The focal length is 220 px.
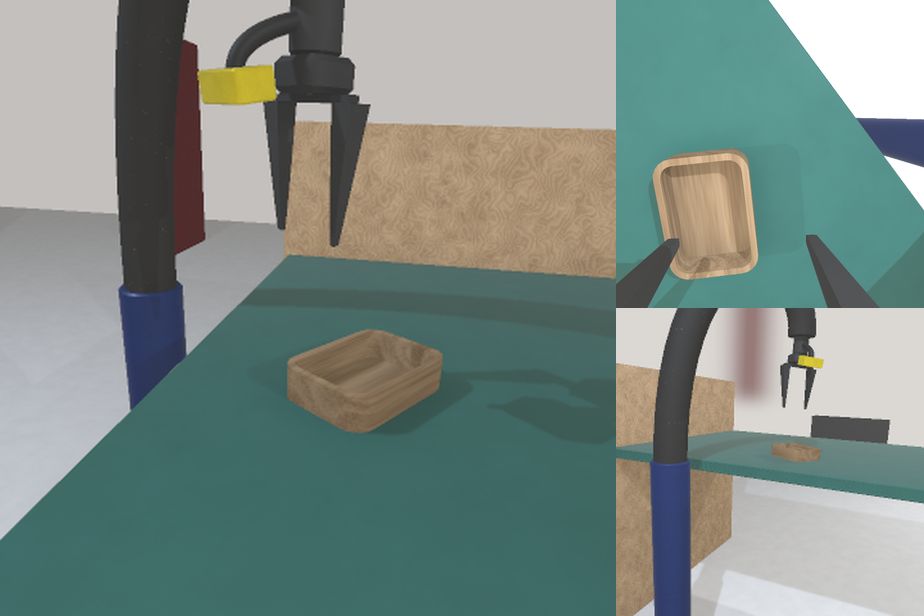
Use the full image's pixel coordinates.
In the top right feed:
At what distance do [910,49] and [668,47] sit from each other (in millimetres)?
983

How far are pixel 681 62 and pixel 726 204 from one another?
169 mm

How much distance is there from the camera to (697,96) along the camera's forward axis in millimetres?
238

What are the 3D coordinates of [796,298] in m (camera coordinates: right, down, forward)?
(0.036, 0.196, 0.296)

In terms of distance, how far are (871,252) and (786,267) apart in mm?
114

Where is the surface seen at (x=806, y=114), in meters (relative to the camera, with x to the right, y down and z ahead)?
(0.042, -0.046, 0.253)

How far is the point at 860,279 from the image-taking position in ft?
0.98

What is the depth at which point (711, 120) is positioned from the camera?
244 millimetres

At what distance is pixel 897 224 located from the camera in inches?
11.40

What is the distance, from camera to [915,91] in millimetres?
917

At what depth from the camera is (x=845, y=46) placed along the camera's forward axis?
2.815 ft

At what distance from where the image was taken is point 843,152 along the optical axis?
265mm

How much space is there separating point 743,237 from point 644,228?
122 mm

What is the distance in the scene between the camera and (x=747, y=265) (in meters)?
0.24
